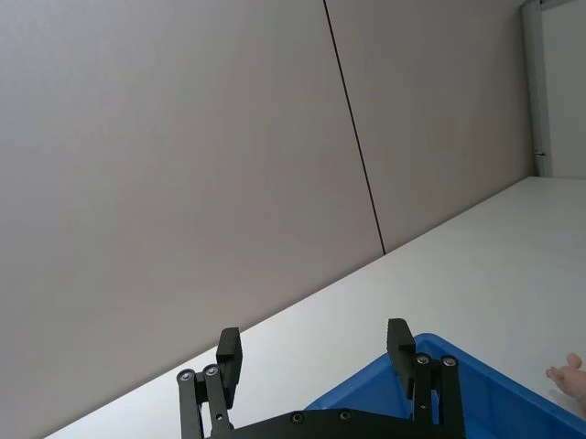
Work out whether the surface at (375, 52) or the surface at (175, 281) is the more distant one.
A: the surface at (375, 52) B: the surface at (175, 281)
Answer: A: the surface at (375, 52)
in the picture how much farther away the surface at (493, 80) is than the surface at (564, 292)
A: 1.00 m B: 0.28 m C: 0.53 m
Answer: B: 0.28 m
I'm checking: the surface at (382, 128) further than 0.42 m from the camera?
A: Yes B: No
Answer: A: Yes
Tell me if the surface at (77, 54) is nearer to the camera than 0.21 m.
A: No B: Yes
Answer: A: No
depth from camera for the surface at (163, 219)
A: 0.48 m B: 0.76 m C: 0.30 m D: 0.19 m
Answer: A: 0.48 m
